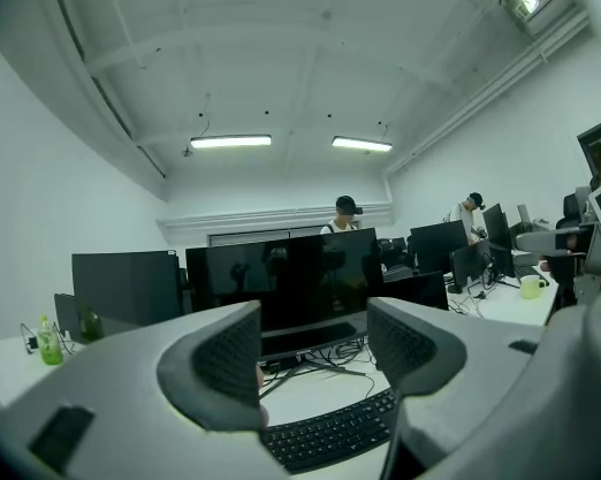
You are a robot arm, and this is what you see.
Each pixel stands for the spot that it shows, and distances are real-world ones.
The estimated distance from the spot at (x=340, y=113) to the spot at (x=188, y=181) is 3.42 metres.
The spot at (x=423, y=272) has a depth from the camera of 1.03 metres.
Along the camera's viewing axis, the spot at (x=350, y=302) is 0.54 metres out.
From the look of it, the spot at (x=161, y=131) is 2.22 metres from the camera.
